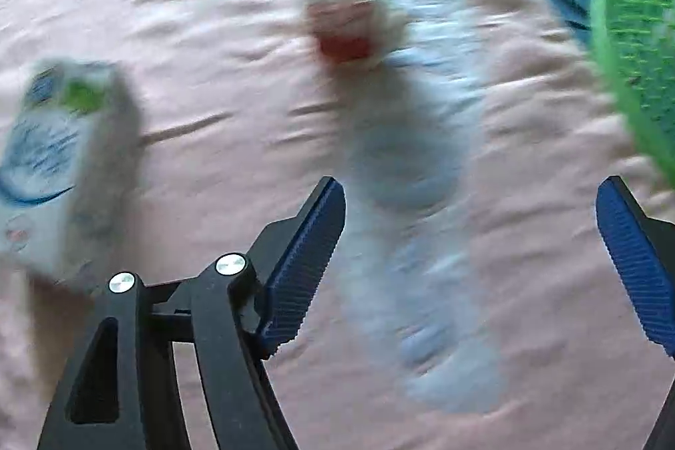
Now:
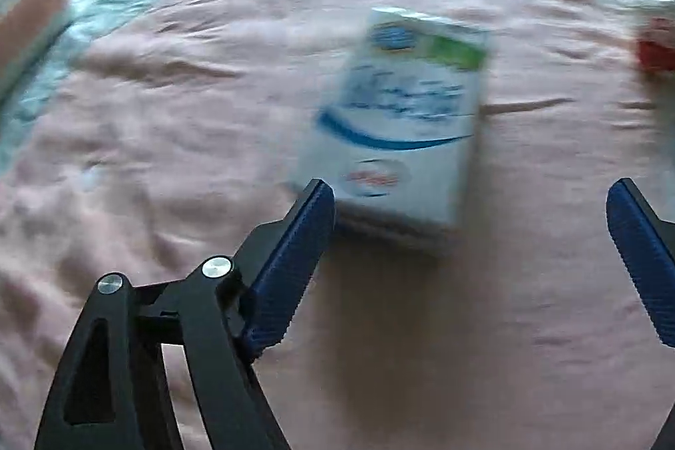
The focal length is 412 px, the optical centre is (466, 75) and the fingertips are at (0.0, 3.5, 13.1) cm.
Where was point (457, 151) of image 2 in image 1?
[65, 202]
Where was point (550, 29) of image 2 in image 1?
[232, 29]
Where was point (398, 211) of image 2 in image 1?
[33, 263]
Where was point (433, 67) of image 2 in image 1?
[62, 116]
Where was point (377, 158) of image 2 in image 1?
[20, 214]
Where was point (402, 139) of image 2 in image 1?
[32, 196]
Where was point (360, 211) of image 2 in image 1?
[20, 262]
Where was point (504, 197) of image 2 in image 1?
[149, 238]
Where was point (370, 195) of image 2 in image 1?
[17, 249]
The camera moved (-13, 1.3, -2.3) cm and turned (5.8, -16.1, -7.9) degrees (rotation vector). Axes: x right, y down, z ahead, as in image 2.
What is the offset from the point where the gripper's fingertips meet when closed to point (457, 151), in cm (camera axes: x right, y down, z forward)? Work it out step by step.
In image 1: (65, 202)
Lens distortion: too large to triangulate
Depth ≈ 15.5 cm
Right of the camera = (x - centre x) · depth / focal length = (457 - 466) · 15.5 / 412 = -0.3 cm
Down from the camera = (y - centre y) · depth / focal length = (151 - 75) · 15.5 / 412 = 2.9 cm
Offset = (right, down, depth) - fingertips = (-0.3, 2.9, 15.5) - (0.0, 3.5, 13.1) = (-0.3, -0.6, 2.4) cm
Between the fingers? no
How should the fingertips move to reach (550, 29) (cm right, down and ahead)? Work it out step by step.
In image 1: (232, 29)
Lens distortion: too large to triangulate
Depth ≈ 27.7 cm
Right of the camera = (x - centre x) · depth / focal length = (550 - 466) · 27.7 / 412 = 5.6 cm
Down from the camera = (y - centre y) · depth / focal length = (29 - 75) · 27.7 / 412 = -3.1 cm
Offset = (right, down, depth) - fingertips = (5.6, -3.1, 27.7) - (0.0, 3.5, 13.1) = (5.6, -6.6, 14.6) cm
Between the fingers? no
